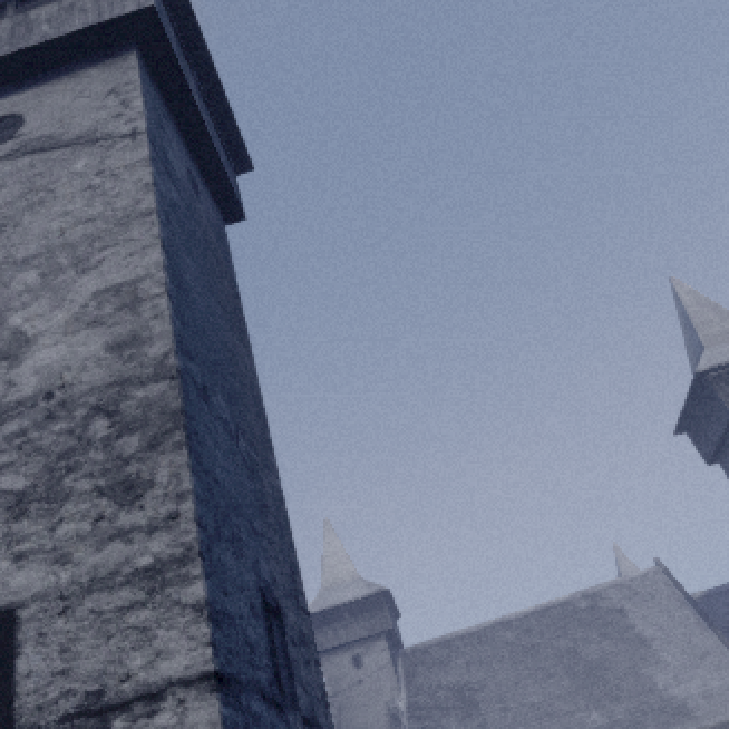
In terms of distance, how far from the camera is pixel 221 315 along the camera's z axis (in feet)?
27.0

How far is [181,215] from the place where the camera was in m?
7.73

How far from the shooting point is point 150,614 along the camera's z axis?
4663 millimetres

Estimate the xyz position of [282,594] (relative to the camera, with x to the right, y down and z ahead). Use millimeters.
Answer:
(-806, 2068, 6856)

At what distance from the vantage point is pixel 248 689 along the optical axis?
16.4ft

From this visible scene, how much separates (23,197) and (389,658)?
29840 mm

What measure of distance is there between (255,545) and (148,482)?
5.18 ft

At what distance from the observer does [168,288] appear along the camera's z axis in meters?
6.13

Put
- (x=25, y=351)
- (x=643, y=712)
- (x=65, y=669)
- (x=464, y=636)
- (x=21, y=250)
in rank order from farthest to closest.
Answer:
(x=464, y=636) → (x=643, y=712) → (x=21, y=250) → (x=25, y=351) → (x=65, y=669)

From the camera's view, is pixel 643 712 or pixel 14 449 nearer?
pixel 14 449

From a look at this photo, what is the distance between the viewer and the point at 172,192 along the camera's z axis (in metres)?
7.63

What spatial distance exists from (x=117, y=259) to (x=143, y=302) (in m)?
0.65

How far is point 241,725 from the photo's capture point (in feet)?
15.2

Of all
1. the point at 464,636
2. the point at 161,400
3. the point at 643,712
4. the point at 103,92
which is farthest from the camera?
the point at 464,636

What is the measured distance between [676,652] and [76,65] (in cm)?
3073

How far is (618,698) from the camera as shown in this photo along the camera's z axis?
29316 millimetres

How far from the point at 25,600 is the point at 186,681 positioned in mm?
1317

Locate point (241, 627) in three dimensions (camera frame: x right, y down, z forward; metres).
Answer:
(-0.90, 1.82, 5.27)

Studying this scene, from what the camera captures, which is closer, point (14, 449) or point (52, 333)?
point (14, 449)

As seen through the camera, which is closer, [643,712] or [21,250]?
[21,250]

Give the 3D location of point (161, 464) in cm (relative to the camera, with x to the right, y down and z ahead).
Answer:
(-149, 70, 518)

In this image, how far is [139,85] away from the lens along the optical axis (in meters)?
7.70

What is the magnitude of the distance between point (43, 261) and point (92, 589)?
3232mm
